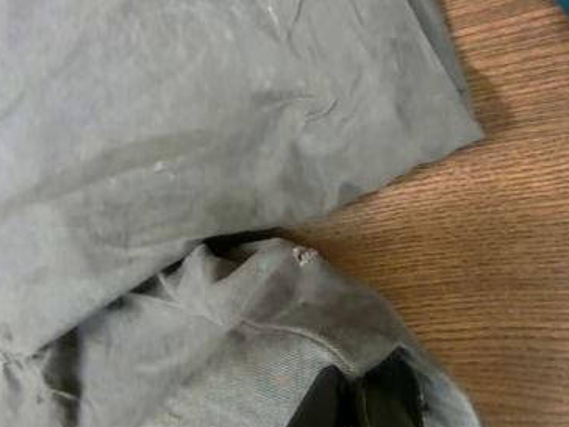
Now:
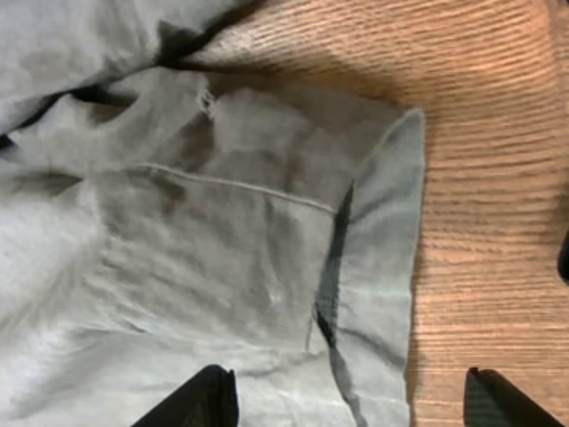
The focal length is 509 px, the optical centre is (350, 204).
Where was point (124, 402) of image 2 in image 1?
out of view
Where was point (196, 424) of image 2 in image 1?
on the gripper
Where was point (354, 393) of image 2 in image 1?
out of view
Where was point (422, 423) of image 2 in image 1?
out of view
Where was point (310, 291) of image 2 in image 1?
out of view
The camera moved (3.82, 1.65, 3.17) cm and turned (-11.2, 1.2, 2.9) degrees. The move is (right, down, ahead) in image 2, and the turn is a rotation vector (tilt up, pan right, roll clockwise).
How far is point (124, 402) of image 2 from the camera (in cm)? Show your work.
Same point in image 1: out of view, so can't triangulate
Depth ≈ 24.7 cm
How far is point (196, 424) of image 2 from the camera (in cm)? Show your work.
Same point in image 1: it moves with the camera, so can't triangulate
Depth ≈ 7.5 cm
